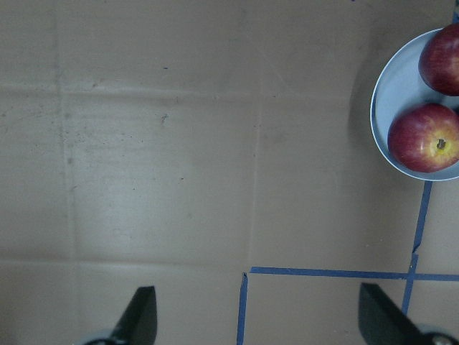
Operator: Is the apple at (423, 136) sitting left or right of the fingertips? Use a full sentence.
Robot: To line up with the apple at (423, 136), the gripper must shift right.
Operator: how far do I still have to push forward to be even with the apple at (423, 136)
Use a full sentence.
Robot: Measured along the approach axis, the fingertips are short of the apple at (423, 136) by 210 millimetres.
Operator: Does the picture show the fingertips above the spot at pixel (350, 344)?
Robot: Yes.
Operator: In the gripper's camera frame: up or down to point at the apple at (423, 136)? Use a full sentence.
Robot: For pointing at the apple at (423, 136), the required shift in the wrist image is up.
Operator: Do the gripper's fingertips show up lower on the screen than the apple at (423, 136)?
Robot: Yes.
